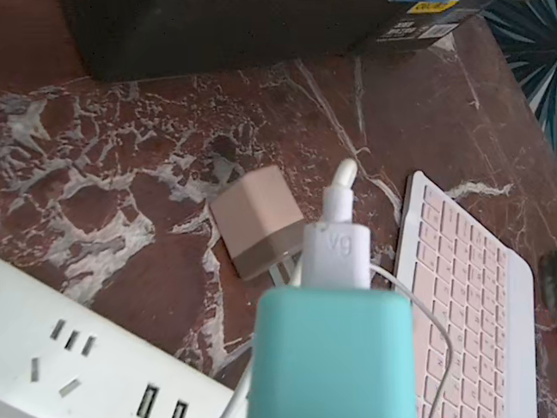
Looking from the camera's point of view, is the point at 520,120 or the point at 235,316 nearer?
the point at 235,316

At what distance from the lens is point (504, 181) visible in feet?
1.743

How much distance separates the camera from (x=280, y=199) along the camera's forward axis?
0.298 metres

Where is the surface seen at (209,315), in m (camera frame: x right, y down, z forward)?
(-0.033, 0.048, 0.300)

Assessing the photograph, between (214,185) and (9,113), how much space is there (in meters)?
0.108

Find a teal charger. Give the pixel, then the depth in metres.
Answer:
(330, 401), 0.088 metres

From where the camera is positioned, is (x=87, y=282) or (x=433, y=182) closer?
(x=87, y=282)

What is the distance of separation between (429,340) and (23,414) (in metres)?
0.254

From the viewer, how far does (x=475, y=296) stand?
43.2 cm

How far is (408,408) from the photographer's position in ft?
0.290

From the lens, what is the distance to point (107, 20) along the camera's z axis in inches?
10.67

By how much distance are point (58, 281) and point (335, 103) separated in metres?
0.230

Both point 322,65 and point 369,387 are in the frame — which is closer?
point 369,387

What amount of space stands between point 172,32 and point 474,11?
0.969ft

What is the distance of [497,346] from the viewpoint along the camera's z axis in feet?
1.402

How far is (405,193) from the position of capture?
428 mm

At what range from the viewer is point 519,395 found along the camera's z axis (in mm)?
422

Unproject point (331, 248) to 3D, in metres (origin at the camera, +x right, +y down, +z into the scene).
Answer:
(0.011, 0.007, 0.118)

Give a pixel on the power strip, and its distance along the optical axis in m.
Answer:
(1, 327), 0.217 m
